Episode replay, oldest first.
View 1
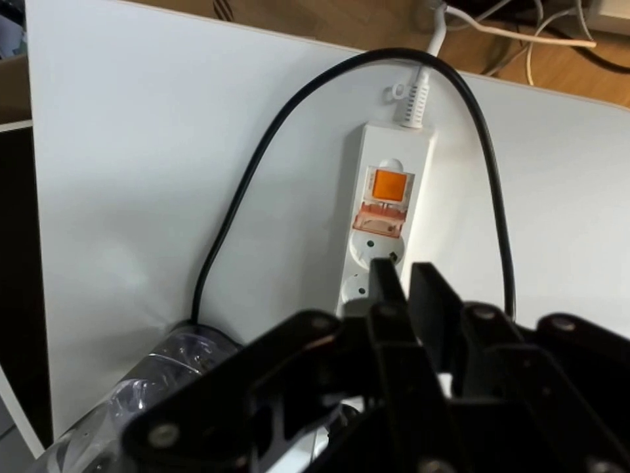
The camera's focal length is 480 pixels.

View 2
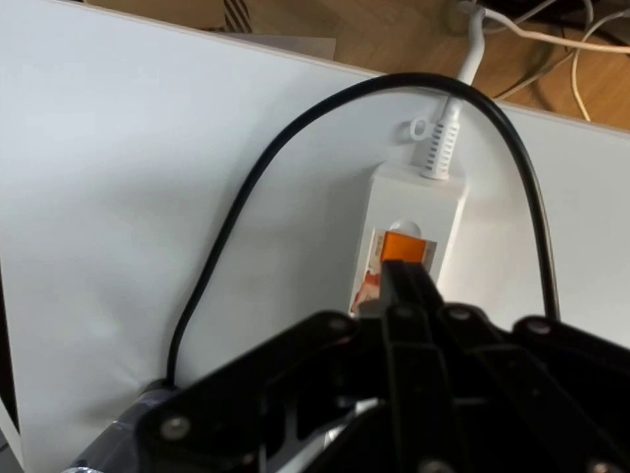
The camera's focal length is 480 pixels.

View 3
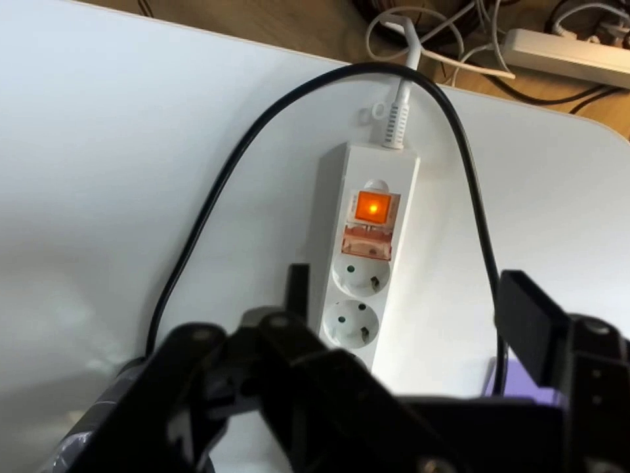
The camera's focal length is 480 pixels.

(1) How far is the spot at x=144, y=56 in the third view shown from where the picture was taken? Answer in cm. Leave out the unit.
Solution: 34.5
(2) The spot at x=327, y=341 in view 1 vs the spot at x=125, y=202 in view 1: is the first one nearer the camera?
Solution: Yes
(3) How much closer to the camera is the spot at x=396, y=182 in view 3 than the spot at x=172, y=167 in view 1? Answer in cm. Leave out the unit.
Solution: 10.3
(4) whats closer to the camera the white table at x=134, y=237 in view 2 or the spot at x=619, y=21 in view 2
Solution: white table at x=134, y=237 in view 2
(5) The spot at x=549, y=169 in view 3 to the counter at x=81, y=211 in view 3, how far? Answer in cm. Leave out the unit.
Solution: 35.6
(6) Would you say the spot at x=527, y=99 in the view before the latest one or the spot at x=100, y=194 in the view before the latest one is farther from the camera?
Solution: spot at x=527, y=99 in the view before the latest one
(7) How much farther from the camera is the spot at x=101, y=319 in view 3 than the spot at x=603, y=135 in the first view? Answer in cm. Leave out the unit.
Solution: 9.8
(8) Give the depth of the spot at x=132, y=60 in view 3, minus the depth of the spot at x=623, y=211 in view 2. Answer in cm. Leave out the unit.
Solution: 10.3
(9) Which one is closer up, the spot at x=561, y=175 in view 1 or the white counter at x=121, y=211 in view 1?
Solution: spot at x=561, y=175 in view 1
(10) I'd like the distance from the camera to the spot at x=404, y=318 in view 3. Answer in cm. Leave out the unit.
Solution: 38.3
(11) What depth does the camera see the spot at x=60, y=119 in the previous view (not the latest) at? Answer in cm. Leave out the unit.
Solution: 34.4
